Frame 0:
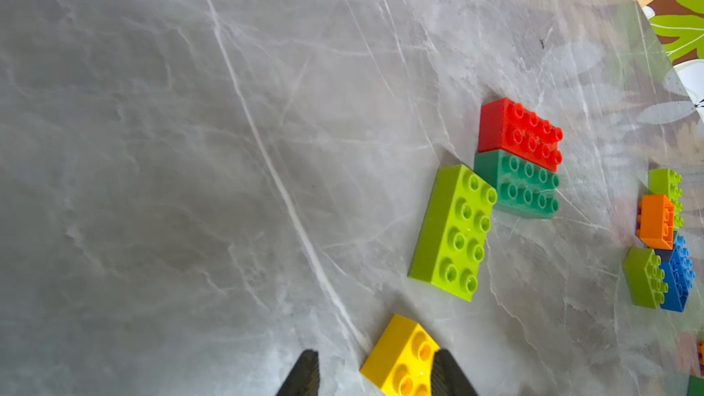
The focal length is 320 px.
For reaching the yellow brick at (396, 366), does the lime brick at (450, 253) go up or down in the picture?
down
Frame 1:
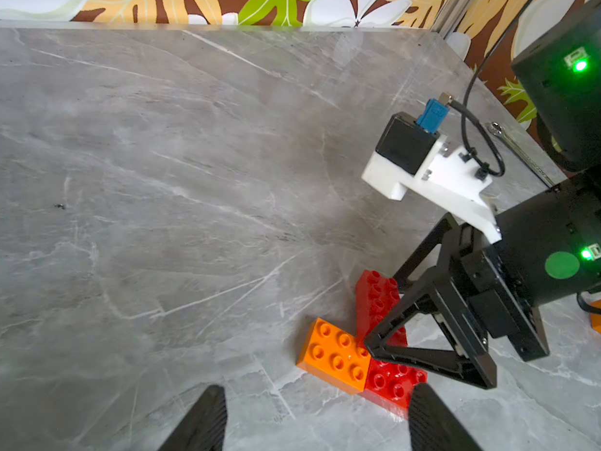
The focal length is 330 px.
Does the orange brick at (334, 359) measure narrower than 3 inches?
Yes.
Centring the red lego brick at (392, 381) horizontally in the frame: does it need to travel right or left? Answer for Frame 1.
left
